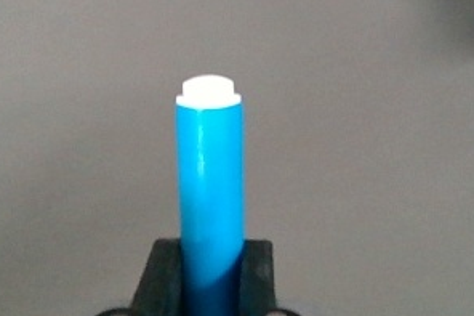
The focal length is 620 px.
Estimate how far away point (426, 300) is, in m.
0.511
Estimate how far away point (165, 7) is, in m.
0.421
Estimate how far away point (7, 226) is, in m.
0.453
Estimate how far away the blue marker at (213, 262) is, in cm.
15.0
